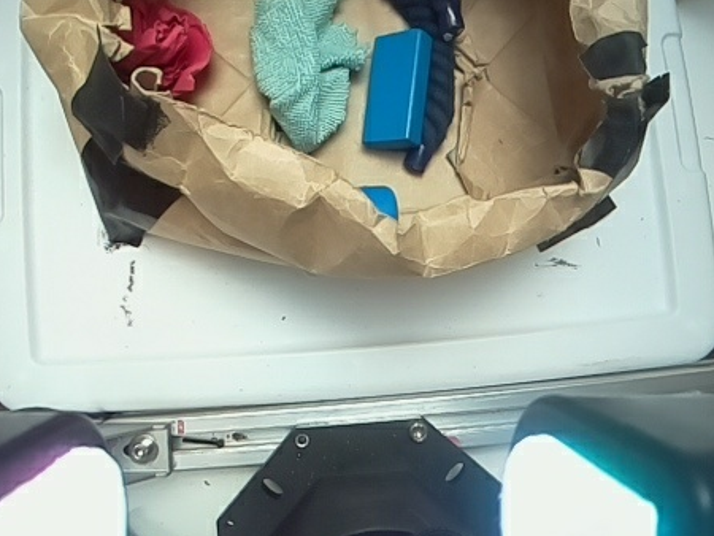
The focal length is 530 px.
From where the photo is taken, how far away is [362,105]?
0.282 meters

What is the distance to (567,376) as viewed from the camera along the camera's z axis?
0.293 metres

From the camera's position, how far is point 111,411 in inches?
10.43

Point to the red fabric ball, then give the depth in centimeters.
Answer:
[170,40], 25.5 centimeters

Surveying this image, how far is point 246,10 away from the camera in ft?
0.931

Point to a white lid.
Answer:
[337, 306]

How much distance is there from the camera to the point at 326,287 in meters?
0.282

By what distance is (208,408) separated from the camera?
0.897ft

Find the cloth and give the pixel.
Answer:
(303, 67)

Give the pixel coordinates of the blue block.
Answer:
[400,86]
